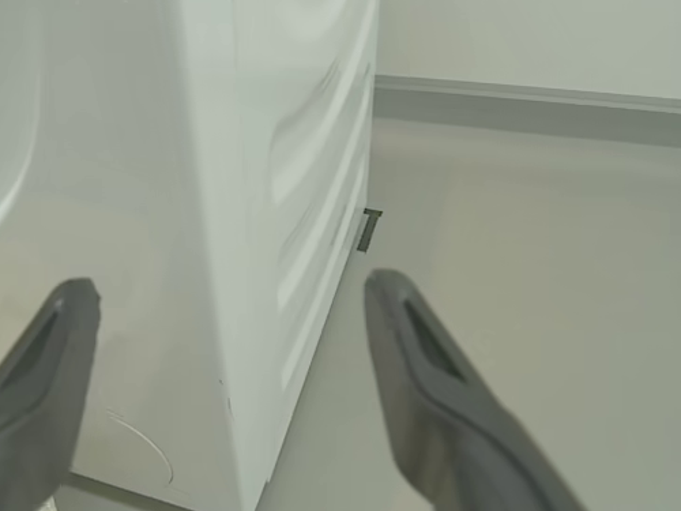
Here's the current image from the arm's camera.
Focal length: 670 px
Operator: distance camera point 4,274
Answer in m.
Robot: Close to 0.38 m.
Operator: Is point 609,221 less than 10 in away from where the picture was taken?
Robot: no
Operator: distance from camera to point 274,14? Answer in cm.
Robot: I'd estimate 34 cm.
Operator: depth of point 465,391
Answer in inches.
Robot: Depth: 3 in.
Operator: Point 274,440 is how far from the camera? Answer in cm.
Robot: I'd estimate 54 cm.
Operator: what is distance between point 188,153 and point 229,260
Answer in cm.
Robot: They're about 8 cm apart.
